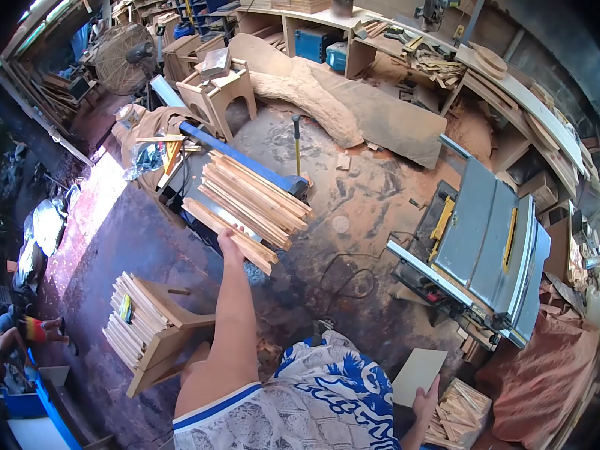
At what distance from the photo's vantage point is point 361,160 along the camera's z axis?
6.203 ft

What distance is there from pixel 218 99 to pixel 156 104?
1.241m

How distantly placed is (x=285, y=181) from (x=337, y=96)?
4.948 feet

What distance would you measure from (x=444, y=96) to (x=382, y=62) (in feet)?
3.068

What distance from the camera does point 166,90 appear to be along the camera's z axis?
4.813 feet

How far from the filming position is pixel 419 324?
55.88 inches

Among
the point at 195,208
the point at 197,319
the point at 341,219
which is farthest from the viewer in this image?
the point at 341,219

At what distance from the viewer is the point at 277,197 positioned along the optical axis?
70.2 centimetres

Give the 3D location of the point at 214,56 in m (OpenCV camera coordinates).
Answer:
(-0.696, -1.394, 1.421)

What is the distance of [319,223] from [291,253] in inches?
11.57

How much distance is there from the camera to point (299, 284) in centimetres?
152.5

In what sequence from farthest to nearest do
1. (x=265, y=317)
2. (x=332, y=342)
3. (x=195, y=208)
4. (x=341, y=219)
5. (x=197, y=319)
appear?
(x=341, y=219) > (x=265, y=317) > (x=197, y=319) > (x=195, y=208) > (x=332, y=342)

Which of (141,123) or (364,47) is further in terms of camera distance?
(364,47)

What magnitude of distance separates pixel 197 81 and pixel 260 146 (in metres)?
0.943

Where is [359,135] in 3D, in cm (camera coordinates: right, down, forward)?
(51.3, -78.5, 185.8)

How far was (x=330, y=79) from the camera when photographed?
1.740 meters

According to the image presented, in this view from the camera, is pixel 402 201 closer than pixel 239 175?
No

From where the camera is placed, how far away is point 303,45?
6.096 feet

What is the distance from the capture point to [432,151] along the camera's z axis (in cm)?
157.1

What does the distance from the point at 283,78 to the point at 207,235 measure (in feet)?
5.311

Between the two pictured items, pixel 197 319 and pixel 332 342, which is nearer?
pixel 332 342

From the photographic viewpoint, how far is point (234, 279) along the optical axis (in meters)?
0.533

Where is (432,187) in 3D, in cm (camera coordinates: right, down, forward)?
(113.0, -33.2, 171.4)
